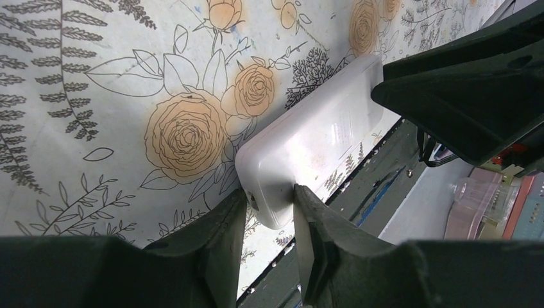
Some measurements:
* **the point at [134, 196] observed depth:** 0.111 metres
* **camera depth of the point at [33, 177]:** 0.087 metres
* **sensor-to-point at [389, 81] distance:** 0.177 metres
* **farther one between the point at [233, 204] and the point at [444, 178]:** the point at [444, 178]
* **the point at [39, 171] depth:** 0.087 metres
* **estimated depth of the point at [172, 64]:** 0.107 metres
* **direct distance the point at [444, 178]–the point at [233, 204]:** 0.510 metres
